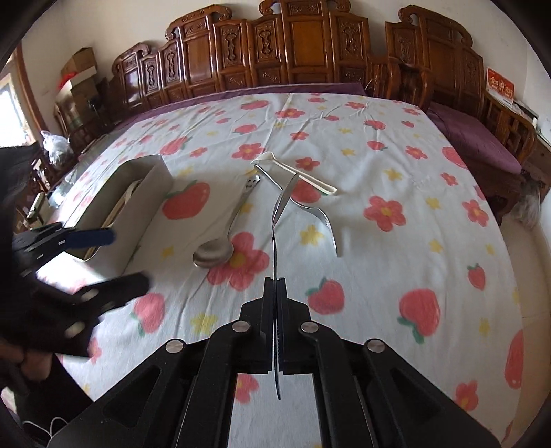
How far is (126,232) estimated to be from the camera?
9.10 inches

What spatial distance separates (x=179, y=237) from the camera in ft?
0.825

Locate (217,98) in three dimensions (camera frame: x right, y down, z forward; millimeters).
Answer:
(-323, -763, 1001)

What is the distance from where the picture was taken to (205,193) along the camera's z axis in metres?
0.296

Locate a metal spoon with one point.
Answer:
[283,201]

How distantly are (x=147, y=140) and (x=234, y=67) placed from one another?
90.8 cm

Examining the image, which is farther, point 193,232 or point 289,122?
point 289,122

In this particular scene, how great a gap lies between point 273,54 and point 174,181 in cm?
111.4

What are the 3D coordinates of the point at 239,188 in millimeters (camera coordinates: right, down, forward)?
(-48, -61, 290)

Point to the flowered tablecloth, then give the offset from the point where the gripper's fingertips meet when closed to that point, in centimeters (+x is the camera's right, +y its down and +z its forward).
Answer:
[413,165], offset (22.8, -14.6, 15.3)

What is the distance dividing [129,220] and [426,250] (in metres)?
0.367

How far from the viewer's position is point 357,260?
0.202 m

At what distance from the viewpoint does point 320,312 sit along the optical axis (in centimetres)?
17.6

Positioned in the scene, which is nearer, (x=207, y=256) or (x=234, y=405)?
(x=234, y=405)

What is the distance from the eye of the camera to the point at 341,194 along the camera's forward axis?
258 millimetres

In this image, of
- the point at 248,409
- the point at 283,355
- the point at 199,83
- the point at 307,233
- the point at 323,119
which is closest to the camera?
the point at 283,355

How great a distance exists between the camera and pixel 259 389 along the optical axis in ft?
0.461

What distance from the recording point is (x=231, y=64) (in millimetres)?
990

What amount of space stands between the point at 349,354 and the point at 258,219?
19.9cm
